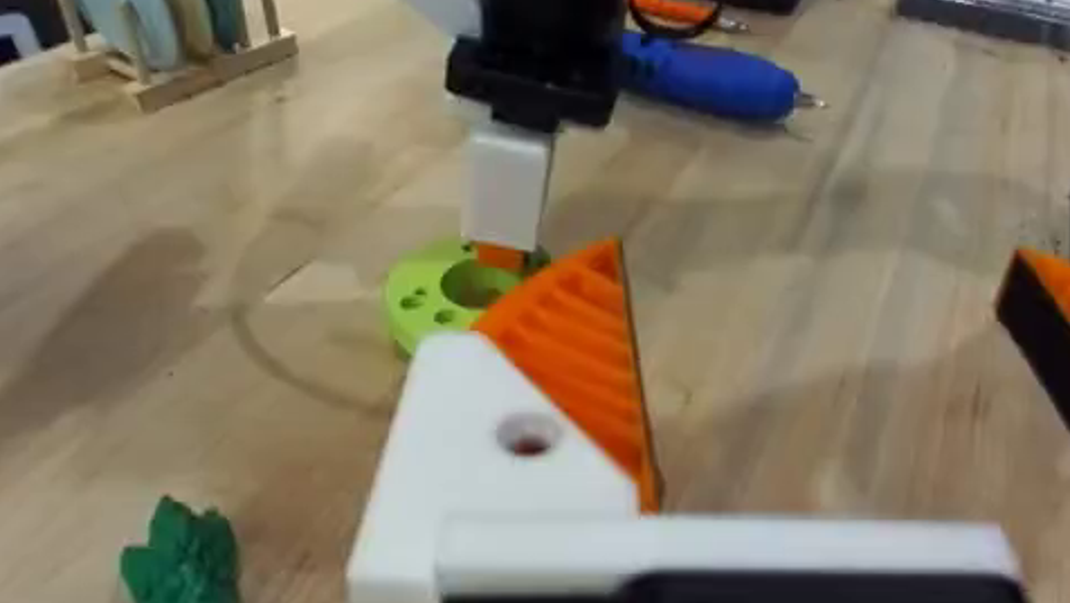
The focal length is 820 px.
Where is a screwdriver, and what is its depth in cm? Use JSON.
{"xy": [727, 84], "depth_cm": 58.0}
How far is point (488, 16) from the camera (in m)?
0.313
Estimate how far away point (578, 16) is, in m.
0.308
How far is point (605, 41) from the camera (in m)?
0.325
